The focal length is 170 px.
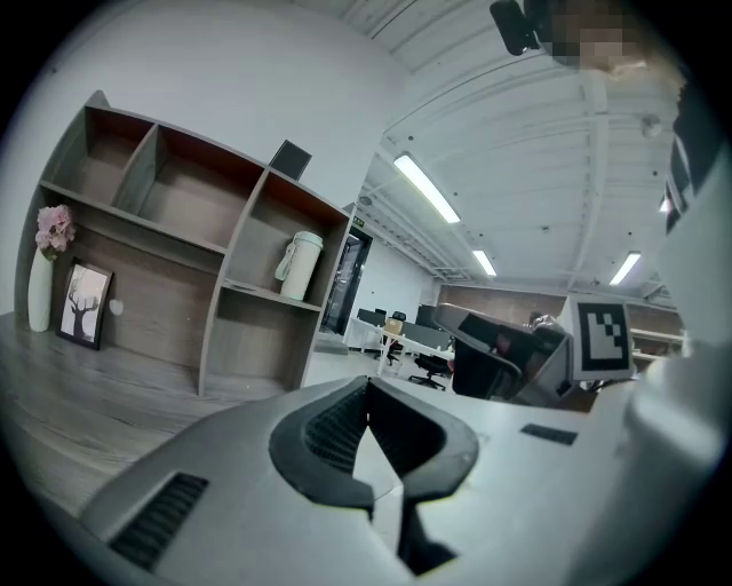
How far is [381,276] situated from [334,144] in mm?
3594

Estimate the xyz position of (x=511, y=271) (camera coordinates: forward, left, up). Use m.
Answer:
(3.540, -3.694, 0.537)

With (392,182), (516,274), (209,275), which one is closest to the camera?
(209,275)

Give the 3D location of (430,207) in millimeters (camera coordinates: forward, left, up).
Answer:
(2535, -1076, 1391)

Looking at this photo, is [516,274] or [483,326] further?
[516,274]

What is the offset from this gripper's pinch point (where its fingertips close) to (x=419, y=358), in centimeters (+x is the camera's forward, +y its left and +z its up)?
(268.6, -93.8, -108.0)

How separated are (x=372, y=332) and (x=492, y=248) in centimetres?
325.7

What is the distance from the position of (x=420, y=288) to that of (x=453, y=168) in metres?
3.57

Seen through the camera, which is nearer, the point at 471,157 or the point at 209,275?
the point at 209,275

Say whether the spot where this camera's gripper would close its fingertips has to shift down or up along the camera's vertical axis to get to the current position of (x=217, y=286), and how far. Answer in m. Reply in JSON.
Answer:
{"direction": "up", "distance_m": 0.067}

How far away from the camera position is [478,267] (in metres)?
3.92

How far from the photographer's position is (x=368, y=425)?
3.87 inches

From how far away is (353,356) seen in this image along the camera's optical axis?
3471mm

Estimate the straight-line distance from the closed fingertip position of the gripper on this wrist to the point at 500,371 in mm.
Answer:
103

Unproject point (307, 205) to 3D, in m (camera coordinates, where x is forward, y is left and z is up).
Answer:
(0.449, 0.163, 0.251)

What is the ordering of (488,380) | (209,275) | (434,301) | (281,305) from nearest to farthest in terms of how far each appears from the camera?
1. (488,380)
2. (209,275)
3. (281,305)
4. (434,301)

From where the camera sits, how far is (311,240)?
0.45 meters

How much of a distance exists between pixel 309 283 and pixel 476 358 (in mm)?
499

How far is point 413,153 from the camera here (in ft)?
5.54

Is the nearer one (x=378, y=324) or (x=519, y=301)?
(x=378, y=324)

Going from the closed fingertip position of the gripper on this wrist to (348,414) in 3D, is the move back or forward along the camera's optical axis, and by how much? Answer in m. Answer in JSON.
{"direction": "back", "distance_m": 0.030}

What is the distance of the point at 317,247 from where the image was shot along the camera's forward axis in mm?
471

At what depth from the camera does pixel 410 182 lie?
7.011 feet

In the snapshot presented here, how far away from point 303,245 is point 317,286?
0.12 meters

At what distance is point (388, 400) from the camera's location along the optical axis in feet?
0.28

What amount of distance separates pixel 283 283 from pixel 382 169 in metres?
2.29

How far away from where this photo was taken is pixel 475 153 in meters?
1.39
